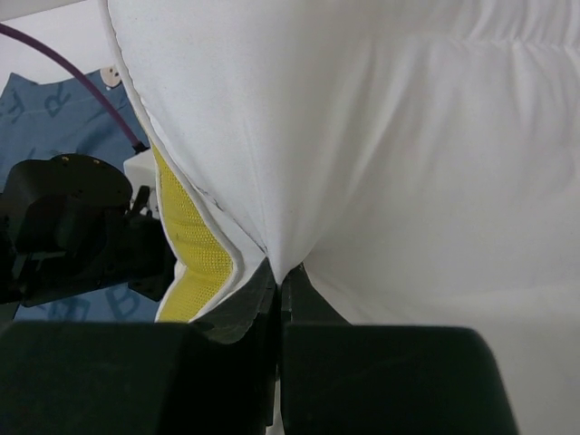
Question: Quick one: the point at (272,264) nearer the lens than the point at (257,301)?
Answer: No

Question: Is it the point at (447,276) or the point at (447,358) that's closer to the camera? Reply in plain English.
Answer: Looks like the point at (447,358).

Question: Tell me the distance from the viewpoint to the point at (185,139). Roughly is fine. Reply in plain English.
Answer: Estimated at 135 mm.

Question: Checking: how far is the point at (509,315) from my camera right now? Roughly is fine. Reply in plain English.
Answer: Close to 240 mm.

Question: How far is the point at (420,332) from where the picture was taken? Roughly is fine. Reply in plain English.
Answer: Around 33 mm.

